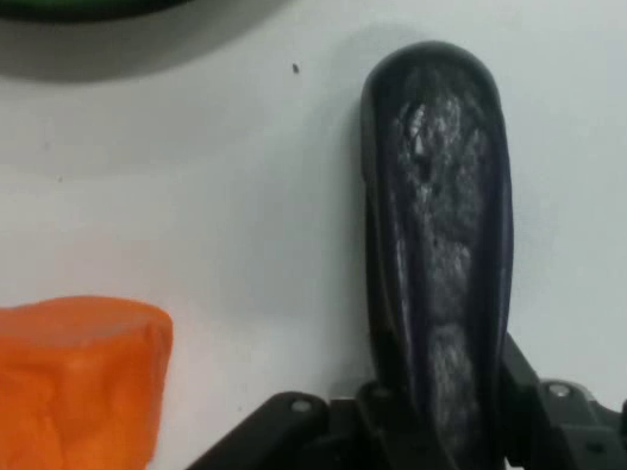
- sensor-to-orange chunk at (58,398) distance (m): 0.183
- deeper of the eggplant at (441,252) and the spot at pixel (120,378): spot at pixel (120,378)
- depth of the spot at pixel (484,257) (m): 0.163
